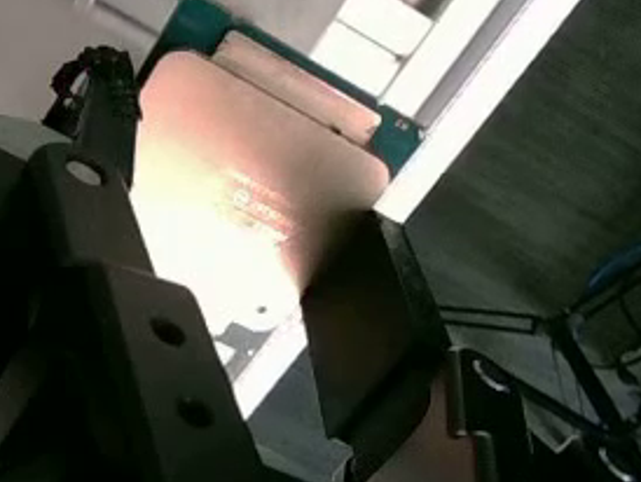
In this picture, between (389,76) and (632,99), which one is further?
(632,99)

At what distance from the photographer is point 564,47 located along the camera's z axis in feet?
4.04

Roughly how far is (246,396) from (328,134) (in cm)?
24.4

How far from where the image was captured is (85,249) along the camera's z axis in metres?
0.10

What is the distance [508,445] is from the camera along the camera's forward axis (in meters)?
0.11

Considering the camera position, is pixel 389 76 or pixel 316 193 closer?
pixel 316 193

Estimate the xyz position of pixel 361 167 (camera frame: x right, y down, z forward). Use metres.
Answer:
(0.006, -0.012, 0.154)

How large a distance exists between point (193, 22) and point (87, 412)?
0.07 meters

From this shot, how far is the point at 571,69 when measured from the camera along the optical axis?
1.25m

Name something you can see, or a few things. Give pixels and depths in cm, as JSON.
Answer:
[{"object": "cpu", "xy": [253, 204], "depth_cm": 15.6}]

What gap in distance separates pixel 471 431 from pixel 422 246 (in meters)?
1.26

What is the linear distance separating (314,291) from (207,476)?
8.9cm

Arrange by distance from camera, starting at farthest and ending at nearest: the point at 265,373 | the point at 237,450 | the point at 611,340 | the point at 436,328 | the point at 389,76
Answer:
the point at 611,340 → the point at 265,373 → the point at 389,76 → the point at 436,328 → the point at 237,450

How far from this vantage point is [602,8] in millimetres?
1208

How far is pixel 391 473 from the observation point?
0.12 m

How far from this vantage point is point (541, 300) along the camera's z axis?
4.731ft

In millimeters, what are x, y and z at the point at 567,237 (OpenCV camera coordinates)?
(345, -5, 1385)

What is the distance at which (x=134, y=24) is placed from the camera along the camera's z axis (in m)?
0.28
